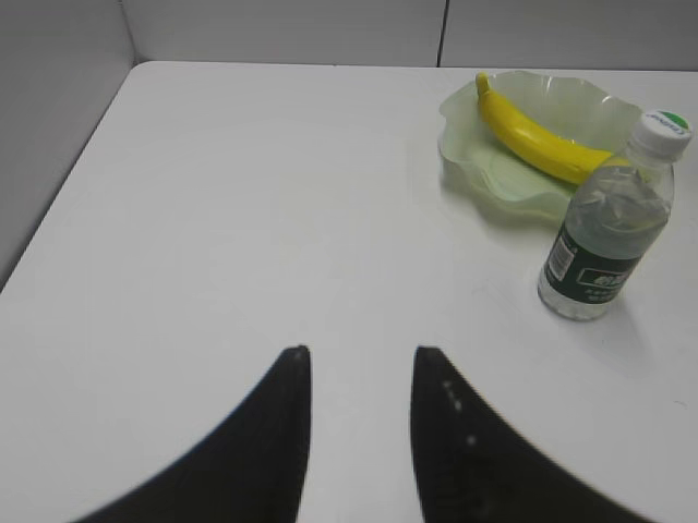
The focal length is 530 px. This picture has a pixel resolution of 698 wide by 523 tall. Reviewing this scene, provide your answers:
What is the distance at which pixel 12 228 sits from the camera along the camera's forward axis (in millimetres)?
460

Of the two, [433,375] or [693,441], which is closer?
[433,375]

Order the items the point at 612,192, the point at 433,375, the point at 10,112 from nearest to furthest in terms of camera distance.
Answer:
the point at 433,375 < the point at 612,192 < the point at 10,112

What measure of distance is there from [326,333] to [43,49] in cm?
37.5

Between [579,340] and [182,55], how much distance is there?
0.58 m

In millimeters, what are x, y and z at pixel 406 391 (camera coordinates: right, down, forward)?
(41, 106, 380)

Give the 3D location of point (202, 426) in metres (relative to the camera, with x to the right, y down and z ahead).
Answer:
(-0.098, 0.124, 0.360)

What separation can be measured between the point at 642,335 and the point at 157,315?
37.7 centimetres

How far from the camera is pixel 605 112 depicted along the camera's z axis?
569 millimetres

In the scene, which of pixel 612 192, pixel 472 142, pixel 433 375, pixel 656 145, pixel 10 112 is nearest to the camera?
pixel 433 375

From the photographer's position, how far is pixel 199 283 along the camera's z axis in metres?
0.44

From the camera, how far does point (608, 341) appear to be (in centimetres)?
41.3

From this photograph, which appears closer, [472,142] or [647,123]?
[647,123]

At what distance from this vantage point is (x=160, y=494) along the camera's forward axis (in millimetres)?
66

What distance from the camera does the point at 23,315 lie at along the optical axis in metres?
0.42

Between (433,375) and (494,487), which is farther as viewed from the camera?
(433,375)

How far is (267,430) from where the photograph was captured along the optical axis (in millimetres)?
83

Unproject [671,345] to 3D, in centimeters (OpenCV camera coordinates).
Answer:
(24.5, 8.0, 41.2)

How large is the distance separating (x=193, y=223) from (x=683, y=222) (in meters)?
0.46

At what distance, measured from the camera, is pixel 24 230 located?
47.7 centimetres

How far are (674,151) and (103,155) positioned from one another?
0.51 metres

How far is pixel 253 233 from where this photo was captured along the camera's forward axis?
48.5 centimetres

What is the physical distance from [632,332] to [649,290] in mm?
52
